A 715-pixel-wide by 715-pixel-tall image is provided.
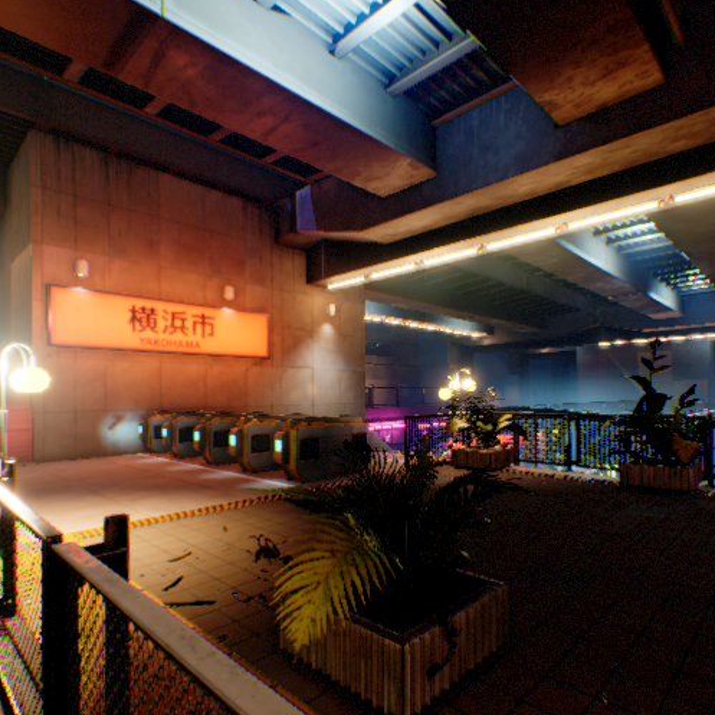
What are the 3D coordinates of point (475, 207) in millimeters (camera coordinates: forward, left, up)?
(12866, -3291, 4067)

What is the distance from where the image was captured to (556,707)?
2251mm

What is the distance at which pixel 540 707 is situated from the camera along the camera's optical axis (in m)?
2.26

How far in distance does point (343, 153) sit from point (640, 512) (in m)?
10.2

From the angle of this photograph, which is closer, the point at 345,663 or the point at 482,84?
the point at 345,663

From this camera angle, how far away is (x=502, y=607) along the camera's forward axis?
110 inches

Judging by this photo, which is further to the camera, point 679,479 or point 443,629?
point 679,479

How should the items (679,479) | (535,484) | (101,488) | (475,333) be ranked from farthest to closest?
(475,333), (101,488), (535,484), (679,479)

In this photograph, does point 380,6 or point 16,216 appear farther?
point 16,216

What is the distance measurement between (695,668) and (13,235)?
18666 mm

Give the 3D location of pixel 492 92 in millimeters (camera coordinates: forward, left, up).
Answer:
(11370, -3278, 6277)

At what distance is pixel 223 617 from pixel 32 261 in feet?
43.2

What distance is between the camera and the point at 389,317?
118ft

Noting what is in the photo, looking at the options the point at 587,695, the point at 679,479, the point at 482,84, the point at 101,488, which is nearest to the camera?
the point at 587,695

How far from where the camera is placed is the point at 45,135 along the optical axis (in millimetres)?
13551

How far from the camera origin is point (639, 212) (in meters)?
11.4

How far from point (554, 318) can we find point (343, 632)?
145ft

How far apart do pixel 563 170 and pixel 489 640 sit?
10778mm

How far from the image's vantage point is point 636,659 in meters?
2.63

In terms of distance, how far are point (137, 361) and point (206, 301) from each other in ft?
10.1

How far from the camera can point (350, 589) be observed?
2037 mm

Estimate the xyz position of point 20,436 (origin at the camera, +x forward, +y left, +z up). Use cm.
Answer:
(1261, 877, -214)

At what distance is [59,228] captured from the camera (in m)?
13.6
